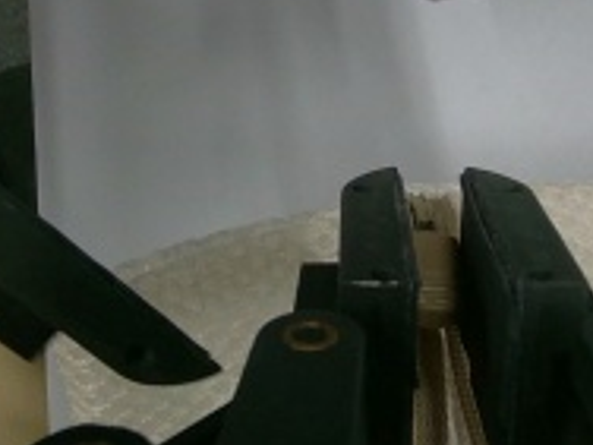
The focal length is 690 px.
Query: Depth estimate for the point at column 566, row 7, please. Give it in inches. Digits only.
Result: 6.7
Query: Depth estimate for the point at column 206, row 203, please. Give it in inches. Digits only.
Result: 7.0
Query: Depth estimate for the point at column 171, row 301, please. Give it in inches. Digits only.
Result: 6.7
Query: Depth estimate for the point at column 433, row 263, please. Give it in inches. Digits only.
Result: 3.7
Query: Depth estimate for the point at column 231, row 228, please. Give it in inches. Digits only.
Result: 6.7
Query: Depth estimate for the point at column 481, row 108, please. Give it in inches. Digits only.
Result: 6.7
